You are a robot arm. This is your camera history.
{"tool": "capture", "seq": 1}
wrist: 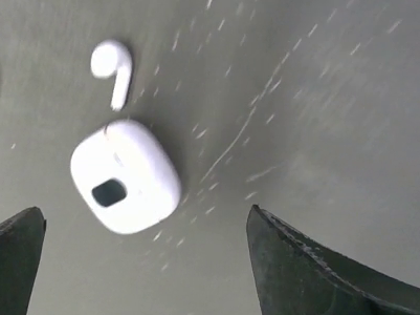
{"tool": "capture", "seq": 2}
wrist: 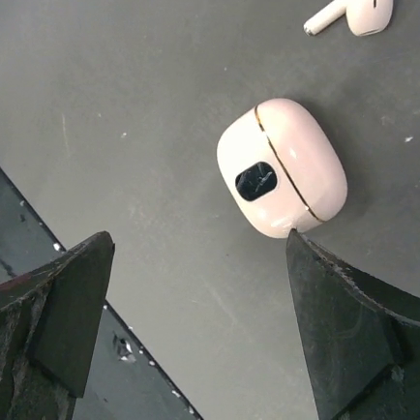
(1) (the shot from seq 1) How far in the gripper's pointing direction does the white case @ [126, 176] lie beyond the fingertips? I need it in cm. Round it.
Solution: About 4 cm.
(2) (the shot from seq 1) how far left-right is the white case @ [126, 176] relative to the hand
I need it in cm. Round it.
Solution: Left 1 cm.
